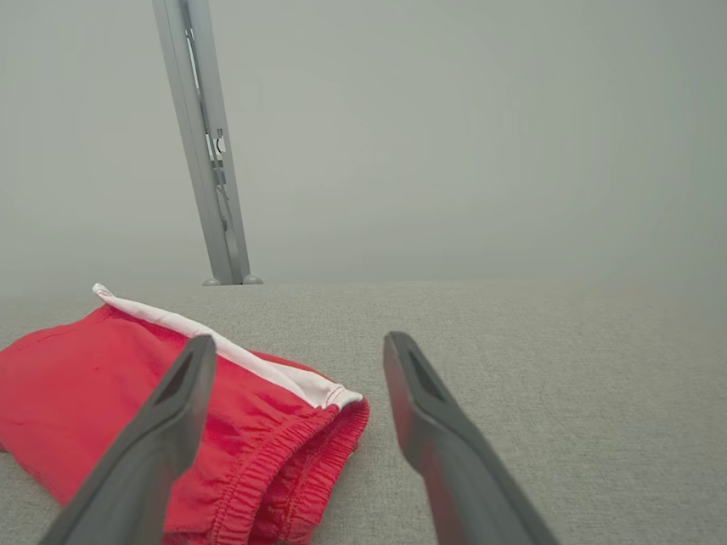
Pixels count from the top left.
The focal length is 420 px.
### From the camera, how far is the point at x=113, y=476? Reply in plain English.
About 59 mm.

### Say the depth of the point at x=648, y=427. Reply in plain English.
Depth: 288 mm.

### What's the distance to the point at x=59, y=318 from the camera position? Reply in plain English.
I'd estimate 398 mm.

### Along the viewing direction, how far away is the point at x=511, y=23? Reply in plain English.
Estimated at 601 mm.

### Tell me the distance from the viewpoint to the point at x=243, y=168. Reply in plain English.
680 mm, roughly.

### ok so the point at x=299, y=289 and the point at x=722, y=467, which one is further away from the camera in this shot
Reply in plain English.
I think the point at x=299, y=289.

